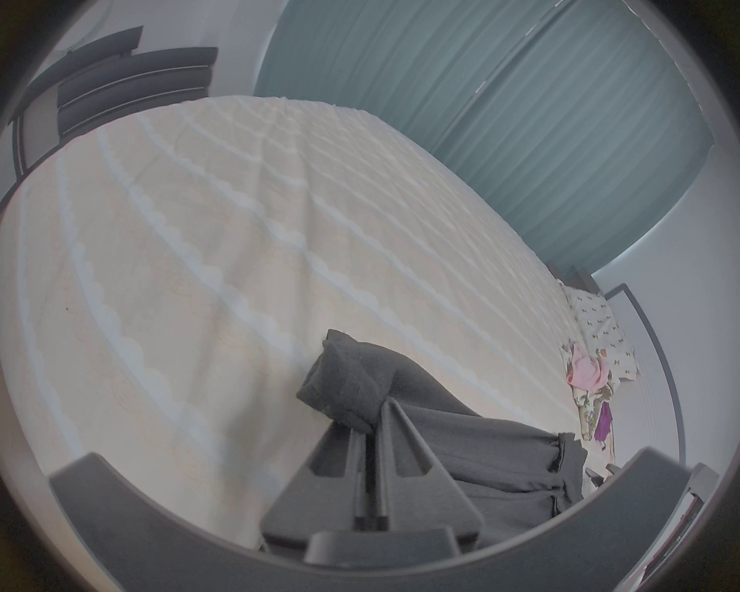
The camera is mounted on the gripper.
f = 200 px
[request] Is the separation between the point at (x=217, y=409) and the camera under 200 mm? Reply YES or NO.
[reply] YES.
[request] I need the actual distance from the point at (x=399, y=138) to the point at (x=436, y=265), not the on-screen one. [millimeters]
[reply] 823
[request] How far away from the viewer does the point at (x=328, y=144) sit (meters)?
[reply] 0.339
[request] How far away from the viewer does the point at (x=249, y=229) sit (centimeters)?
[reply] 15.6
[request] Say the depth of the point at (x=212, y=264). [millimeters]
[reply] 125
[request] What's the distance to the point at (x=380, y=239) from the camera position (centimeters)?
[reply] 24.3
